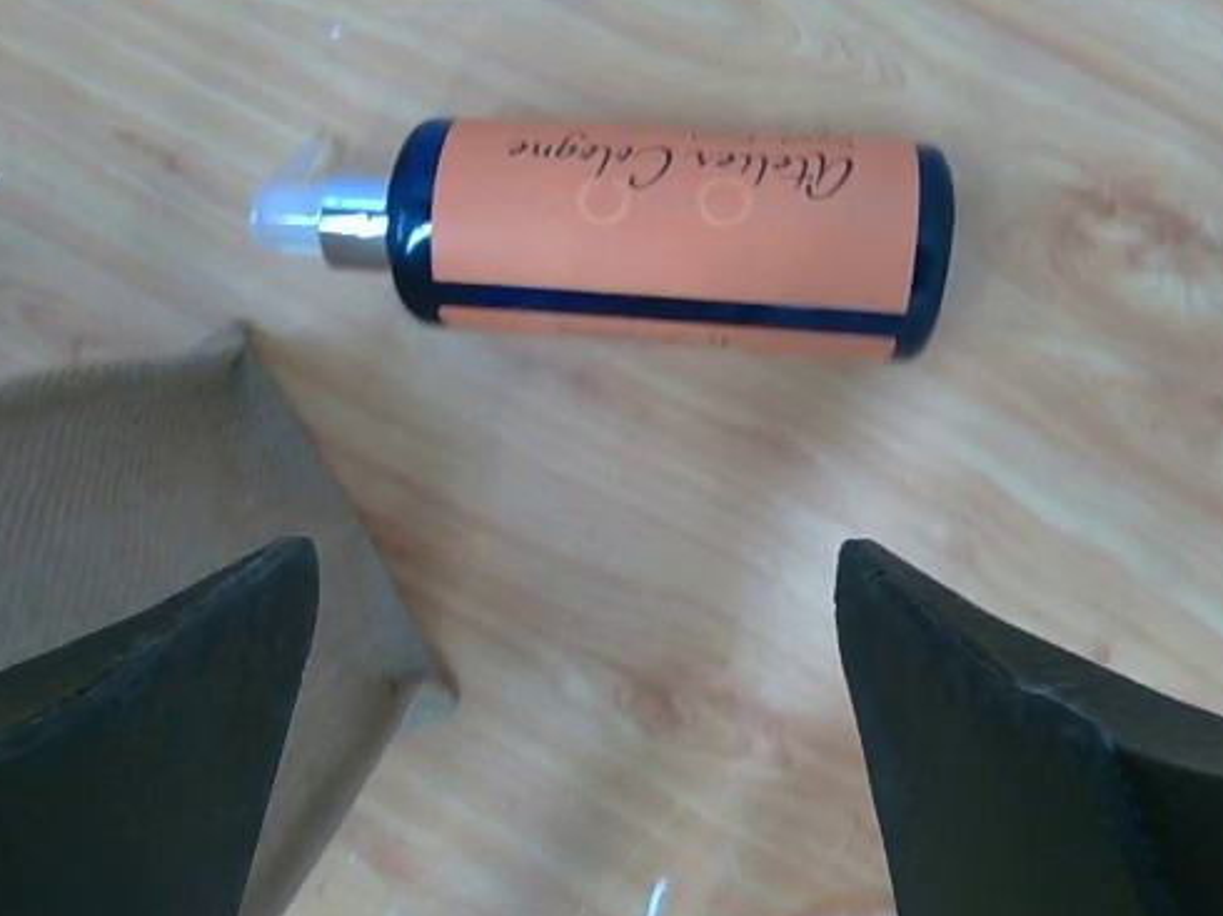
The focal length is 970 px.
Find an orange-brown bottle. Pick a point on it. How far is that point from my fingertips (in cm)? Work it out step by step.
Where the fingertips would meet: at (572, 566), depth ≈ 14.9 cm
Orange-brown bottle: at (779, 243), depth ≈ 22.9 cm
Ahead = object depth − fingertip depth = 22.9 − 14.9 = 8.0 cm
Right of the fingertips ≈ 4.5 cm
Down from the fingertips ≈ -6.6 cm
Total distance = √(ahead² + right² + down²) = √(8.0² + 4.5² + (-6.6)²) = 11.3 cm
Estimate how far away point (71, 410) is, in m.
0.223
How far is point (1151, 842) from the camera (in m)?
0.063
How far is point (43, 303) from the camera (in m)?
0.315
